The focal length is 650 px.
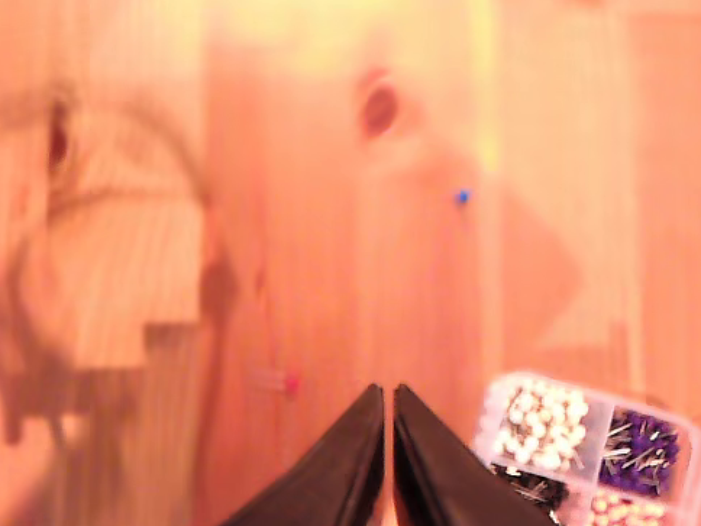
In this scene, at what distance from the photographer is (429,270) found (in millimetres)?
206

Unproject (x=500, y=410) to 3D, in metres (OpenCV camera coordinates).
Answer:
(0.045, 0.045, 0.196)

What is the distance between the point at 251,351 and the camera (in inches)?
7.81

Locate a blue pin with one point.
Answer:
[462, 196]

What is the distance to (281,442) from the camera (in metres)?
0.20

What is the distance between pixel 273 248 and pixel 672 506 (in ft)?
0.47

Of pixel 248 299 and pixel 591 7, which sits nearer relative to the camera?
pixel 248 299

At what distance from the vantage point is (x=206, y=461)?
0.19 metres

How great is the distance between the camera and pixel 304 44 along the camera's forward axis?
21.1 cm

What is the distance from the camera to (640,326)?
0.687ft

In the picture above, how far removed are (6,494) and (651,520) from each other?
18.7cm

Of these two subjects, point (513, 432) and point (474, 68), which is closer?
point (513, 432)

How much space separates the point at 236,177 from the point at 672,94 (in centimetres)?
14.8

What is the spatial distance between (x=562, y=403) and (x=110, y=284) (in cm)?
14.0

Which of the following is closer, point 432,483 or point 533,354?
point 432,483

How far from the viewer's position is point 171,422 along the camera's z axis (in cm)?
19.4

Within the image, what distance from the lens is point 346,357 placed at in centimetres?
20.1

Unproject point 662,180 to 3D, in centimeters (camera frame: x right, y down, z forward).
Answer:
(10.4, -2.8, 21.6)

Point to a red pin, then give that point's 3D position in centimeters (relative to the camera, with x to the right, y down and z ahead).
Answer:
(291, 380), at (-1.8, 3.5, 19.8)
